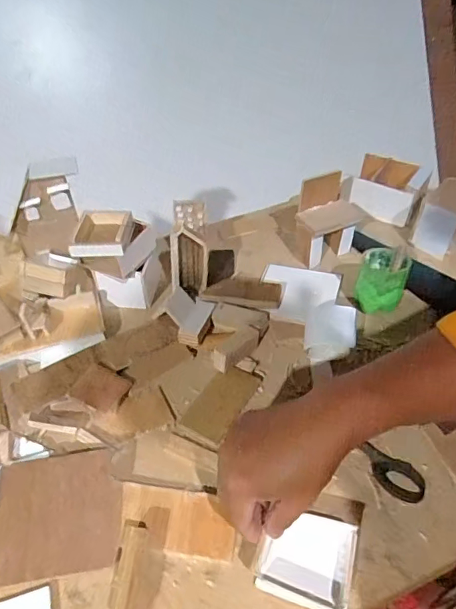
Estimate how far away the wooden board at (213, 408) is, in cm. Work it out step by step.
Edge pixels: (243, 370), (194, 441)
Actual span: about 9.3 cm
Span in the image = sqrt((243 - 194)^2 + (441 - 370)^2) = 86 px
Focal length: about 470 px
Distance = focal length * actual span / span in the image = 470 * 9.3 / 86 = 50.8 cm
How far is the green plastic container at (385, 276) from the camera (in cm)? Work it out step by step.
Edge pixels: (382, 247), (382, 312)
Actual span: about 8.1 cm
Span in the image = 312 - 247 = 65 px
Distance = focal length * actual span / span in the image = 470 * 8.1 / 65 = 58.6 cm
